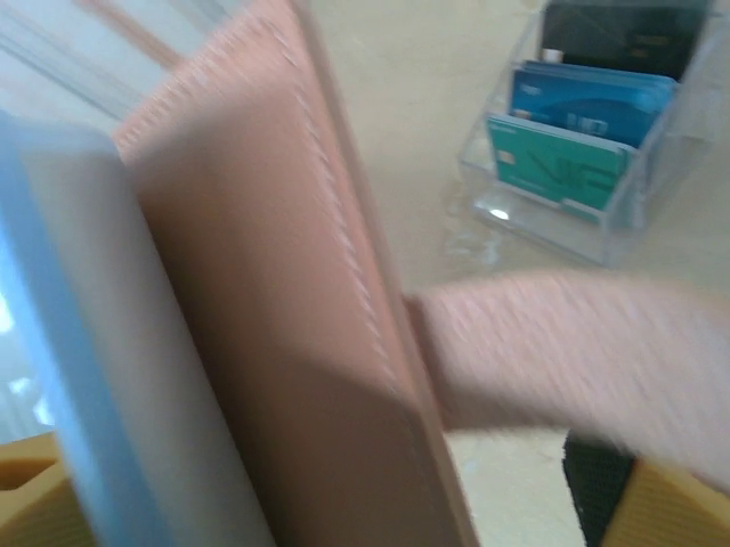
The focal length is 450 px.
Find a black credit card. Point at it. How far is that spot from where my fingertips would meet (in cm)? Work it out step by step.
Where the fingertips would meet: at (365, 432), depth: about 9.4 cm
Black credit card: at (650, 37), depth: about 21.7 cm
Forward = object depth - fingertip depth = 21.7 - 9.4 = 12.3 cm
Right of the fingertips: about 14.0 cm
Down from the fingertips: about -14.8 cm
Straight-line distance = sqrt(forward^2 + right^2 + down^2) = sqrt(12.3^2 + 14.0^2 + (-14.8)^2) = 23.8 cm
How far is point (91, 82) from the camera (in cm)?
62.5
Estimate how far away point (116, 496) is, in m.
0.05
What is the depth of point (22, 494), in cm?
6.2
